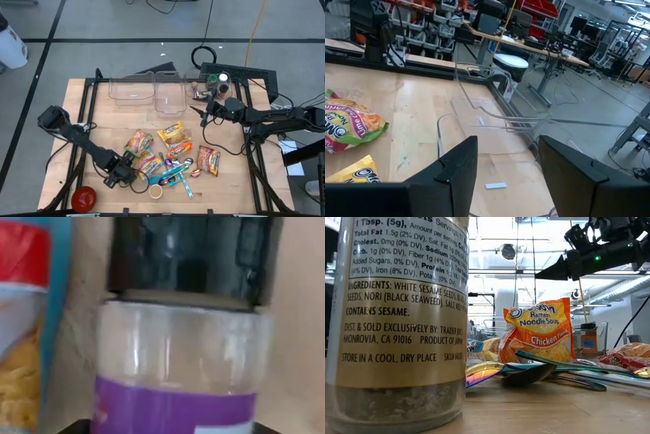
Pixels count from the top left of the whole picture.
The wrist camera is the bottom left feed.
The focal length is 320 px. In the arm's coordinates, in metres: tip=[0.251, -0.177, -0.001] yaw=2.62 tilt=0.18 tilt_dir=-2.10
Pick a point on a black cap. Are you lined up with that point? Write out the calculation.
Black cap: pixel (190, 243)
Spot straight below the gripper: (158, 427)
Gap right in the picture ~ 0.002 m
Gap up in the picture ~ 0.051 m
Picture right, in the arm's axes = (cos(yaw), sin(yaw)) = (cos(2.62), sin(2.62)) = (-0.867, 0.498)
Picture up, in the arm's axes = (-sin(yaw), cos(yaw)) = (-0.498, -0.867)
Move = gap right * picture right + gap up * picture up = 0.002 * (-0.867, 0.498) + 0.051 * (-0.498, -0.867) = (-0.027, -0.043) m
Goal = tip + move = (0.251, -0.177) + (-0.027, -0.043) = (0.224, -0.220) m
Distance to move = sqrt((-0.027)**2 + (-0.043)**2) = 0.051 m
Lined up (within 0.02 m)? 0.051 >= 0.02, so no
